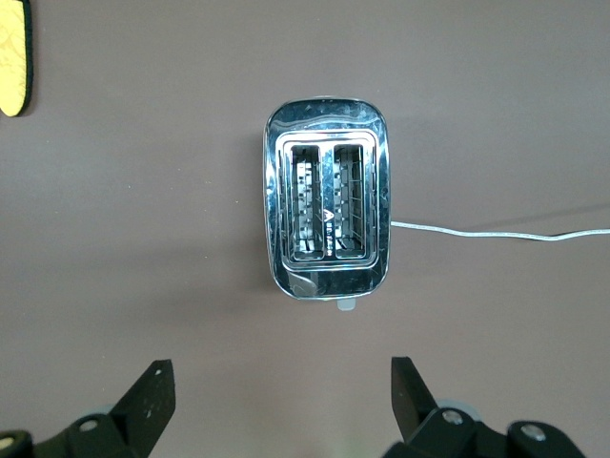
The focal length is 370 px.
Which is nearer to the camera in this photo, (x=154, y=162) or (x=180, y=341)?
(x=154, y=162)

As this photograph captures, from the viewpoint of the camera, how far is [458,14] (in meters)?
0.59

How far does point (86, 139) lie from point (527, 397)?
2.976 feet

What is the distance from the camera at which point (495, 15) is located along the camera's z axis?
0.60 m

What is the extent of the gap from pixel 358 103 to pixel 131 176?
0.40 m

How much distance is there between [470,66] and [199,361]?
0.69m

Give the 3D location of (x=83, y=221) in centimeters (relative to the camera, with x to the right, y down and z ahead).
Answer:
(-37.6, -1.5, 61.5)

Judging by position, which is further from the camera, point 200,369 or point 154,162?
point 200,369

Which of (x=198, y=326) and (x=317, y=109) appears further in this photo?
(x=198, y=326)

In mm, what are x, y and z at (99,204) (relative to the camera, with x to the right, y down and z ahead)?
(-347, -43, 614)

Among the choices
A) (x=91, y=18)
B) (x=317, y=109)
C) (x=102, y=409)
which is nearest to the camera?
(x=317, y=109)

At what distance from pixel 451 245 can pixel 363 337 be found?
0.734ft

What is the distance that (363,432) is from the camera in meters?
0.68

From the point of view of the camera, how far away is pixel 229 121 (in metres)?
0.61

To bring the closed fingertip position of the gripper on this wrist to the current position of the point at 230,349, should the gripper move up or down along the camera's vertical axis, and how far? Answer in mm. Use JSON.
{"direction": "down", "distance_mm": 152}

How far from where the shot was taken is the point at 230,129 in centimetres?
60.7

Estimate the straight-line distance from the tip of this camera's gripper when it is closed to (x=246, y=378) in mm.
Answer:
550

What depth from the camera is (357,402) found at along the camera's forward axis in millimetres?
676

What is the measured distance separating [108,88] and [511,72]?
2.177 ft

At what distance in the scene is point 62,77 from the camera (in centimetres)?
58.9

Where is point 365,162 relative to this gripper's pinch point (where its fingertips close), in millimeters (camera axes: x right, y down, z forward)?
(82, -143, 289)

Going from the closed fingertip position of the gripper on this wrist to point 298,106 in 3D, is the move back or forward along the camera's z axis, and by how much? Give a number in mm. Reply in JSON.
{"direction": "forward", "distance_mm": 270}

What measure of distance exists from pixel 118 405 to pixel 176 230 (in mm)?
535

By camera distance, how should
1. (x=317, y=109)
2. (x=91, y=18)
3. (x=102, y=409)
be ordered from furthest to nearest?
1. (x=102, y=409)
2. (x=91, y=18)
3. (x=317, y=109)

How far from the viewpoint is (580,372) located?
0.68m

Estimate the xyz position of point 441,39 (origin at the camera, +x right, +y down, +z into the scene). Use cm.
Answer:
(22.0, -31.2, 59.8)

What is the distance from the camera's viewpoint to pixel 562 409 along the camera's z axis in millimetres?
689
